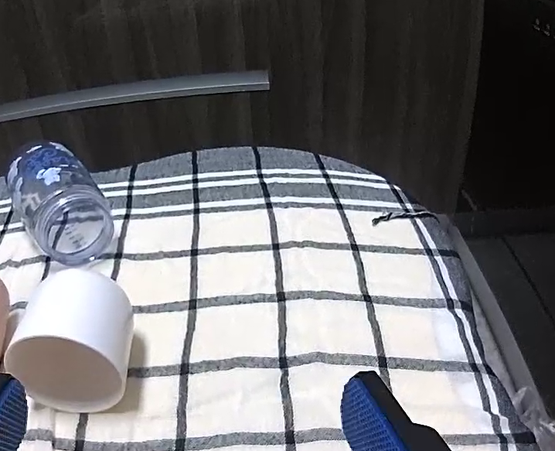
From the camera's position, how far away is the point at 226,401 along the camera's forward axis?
9.91 inches

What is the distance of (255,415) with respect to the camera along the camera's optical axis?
0.803ft

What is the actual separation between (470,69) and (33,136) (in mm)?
857

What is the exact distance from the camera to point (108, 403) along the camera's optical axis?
0.777 ft

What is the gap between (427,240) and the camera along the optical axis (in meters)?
0.363

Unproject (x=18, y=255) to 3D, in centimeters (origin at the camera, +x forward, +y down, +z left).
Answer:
(35.4, 2.4, 21.5)

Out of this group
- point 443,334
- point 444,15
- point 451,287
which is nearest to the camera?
point 443,334

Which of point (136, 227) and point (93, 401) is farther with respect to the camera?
point (136, 227)

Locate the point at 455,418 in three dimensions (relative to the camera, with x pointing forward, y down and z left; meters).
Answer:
(0.239, 0.104, -0.104)

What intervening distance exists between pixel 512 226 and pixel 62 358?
761mm

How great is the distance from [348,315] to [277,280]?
0.057 meters

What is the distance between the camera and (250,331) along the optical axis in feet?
0.964

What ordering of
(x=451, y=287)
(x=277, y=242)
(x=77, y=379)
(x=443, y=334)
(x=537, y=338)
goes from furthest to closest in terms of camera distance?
(x=537, y=338) → (x=277, y=242) → (x=451, y=287) → (x=443, y=334) → (x=77, y=379)

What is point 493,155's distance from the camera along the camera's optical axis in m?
0.812

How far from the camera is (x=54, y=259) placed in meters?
0.336

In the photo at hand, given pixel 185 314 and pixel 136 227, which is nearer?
pixel 185 314

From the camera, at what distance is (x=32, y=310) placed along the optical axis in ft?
0.739

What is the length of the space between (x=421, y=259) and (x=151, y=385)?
0.211 m

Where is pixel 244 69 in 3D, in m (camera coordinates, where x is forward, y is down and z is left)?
(0.817, -0.278, 0.051)

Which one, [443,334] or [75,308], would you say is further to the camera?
[443,334]

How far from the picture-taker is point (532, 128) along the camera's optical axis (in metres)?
0.667

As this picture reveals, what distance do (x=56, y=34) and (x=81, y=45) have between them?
0.170 ft

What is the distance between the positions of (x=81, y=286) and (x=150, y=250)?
117 mm
